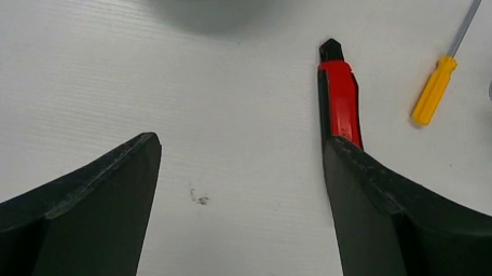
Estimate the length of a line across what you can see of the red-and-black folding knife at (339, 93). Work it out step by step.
Real span: about 3.1 cm
Endpoints: (319, 95), (357, 92)
Span in the image = sqrt((357 - 319)^2 + (95 - 92)^2) = 38 px
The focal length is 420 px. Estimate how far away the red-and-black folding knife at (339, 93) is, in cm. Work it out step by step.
Depth = focal length * real span / span in the image = 420 * 3.1 / 38 = 34.3 cm
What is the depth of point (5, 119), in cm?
30.4
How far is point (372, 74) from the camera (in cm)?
37.3
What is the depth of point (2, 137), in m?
0.304
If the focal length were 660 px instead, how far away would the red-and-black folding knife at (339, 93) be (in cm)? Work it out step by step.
Depth = focal length * real span / span in the image = 660 * 3.1 / 38 = 53.8 cm
